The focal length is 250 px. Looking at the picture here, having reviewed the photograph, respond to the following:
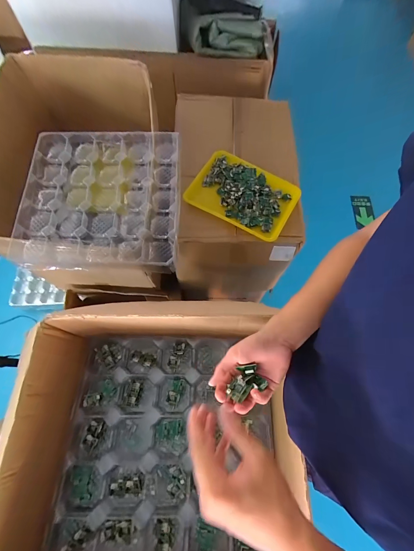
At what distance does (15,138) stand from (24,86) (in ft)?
0.67

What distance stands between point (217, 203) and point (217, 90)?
0.69 metres

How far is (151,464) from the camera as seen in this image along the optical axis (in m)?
0.46

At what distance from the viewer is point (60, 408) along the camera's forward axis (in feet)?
1.55

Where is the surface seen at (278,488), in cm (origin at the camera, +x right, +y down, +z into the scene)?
(7.0, 20.8, 22.4)

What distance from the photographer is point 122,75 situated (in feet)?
2.63

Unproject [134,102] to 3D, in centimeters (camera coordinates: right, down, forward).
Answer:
(-23.0, -55.5, 85.8)

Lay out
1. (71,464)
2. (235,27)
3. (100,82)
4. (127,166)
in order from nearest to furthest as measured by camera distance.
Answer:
1. (71,464)
2. (127,166)
3. (100,82)
4. (235,27)

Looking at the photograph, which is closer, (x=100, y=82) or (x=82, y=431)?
(x=82, y=431)

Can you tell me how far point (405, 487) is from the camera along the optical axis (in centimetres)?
19.7

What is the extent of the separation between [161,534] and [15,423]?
0.31 meters

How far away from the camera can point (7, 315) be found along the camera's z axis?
4.687ft

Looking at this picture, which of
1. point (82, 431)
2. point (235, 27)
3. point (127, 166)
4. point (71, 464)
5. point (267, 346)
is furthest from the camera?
point (235, 27)

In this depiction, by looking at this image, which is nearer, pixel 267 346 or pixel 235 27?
pixel 267 346

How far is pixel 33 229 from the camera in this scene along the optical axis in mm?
668

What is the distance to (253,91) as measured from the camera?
1244 millimetres

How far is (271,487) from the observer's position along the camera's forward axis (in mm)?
223

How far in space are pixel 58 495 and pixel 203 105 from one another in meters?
1.20

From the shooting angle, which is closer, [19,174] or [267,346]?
[267,346]

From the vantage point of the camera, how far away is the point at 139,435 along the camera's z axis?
20.33 inches

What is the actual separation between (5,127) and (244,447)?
126.1cm

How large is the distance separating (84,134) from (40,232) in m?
0.30

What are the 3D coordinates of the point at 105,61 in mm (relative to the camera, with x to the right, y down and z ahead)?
(-291, -617, 782)
